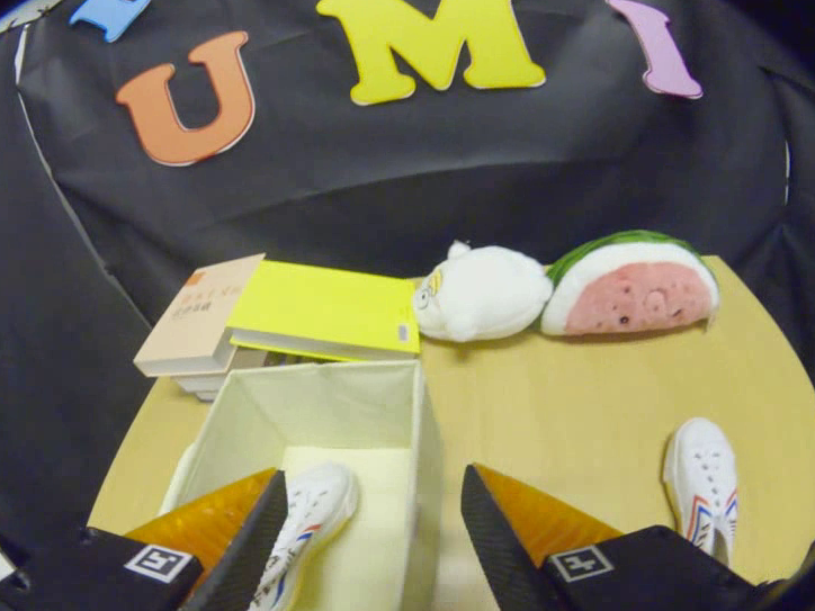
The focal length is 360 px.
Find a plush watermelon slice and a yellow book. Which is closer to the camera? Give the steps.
Plush watermelon slice: at (635, 285), depth ≈ 37.9 cm
Yellow book: at (320, 313), depth ≈ 49.1 cm
Depths: 37.9 < 49.1
Closer: plush watermelon slice
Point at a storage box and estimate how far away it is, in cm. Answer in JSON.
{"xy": [301, 416], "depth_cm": 38.3}
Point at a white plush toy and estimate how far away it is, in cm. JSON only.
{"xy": [481, 298], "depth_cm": 44.7}
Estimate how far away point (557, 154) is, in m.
0.54
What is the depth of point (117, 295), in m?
0.77
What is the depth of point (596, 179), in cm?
55.9
